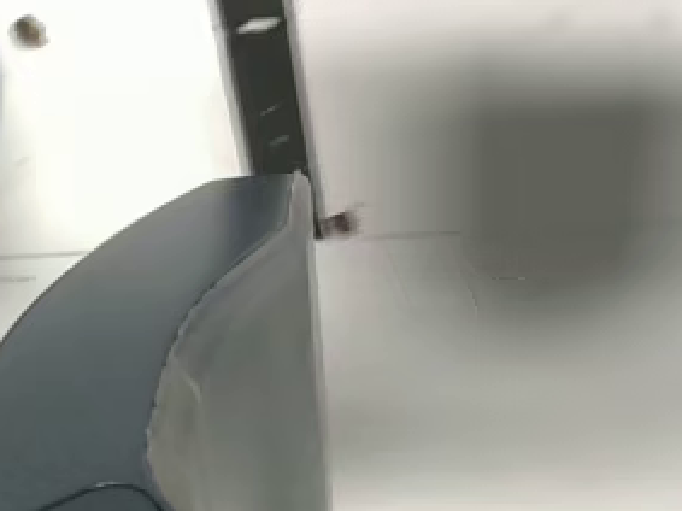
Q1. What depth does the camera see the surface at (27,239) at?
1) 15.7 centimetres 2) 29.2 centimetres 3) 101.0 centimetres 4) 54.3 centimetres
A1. 2

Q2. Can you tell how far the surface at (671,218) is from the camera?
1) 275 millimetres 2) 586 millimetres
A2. 1

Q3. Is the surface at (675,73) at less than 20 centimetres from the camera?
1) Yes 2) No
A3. 2

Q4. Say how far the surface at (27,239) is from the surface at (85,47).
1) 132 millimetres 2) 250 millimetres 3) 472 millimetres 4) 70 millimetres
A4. 4

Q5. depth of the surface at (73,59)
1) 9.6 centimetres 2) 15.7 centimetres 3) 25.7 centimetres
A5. 3

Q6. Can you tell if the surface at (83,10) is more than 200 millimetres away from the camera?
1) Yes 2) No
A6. 1

